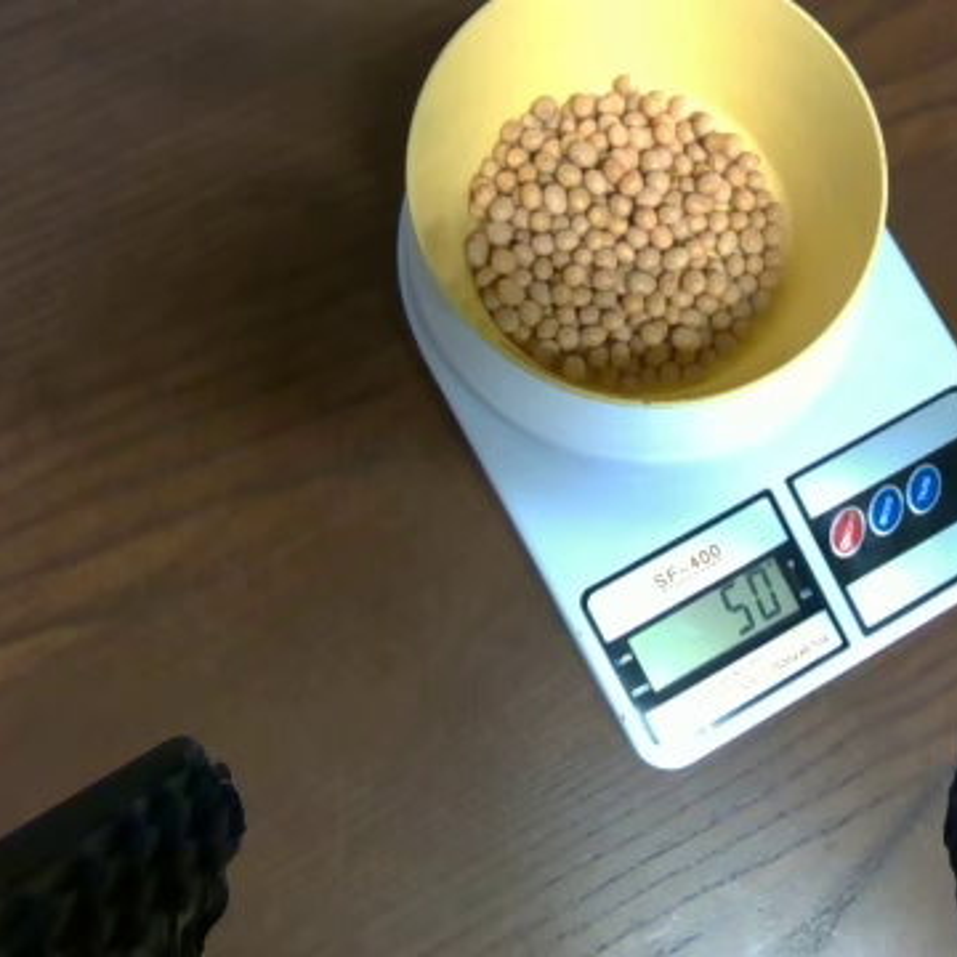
Input: can u tell if the white scale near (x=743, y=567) is left or right of gripper
Reply in plain English.
Output: To grasp the white scale, the jaws have to slide right.
Input: So if I just push forward from here, do I pass within 2 inches of the pale yellow bowl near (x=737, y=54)? True or false?
Output: False.
Input: How far does the camera sit from the pale yellow bowl? Reply in plain English.
Output: The image puts the pale yellow bowl at a depth of 9.3 inches.
Input: How far is the white scale from me, looking through this camera? Reply in plain English.
Output: The camera is separated from the white scale by 10.4 inches.
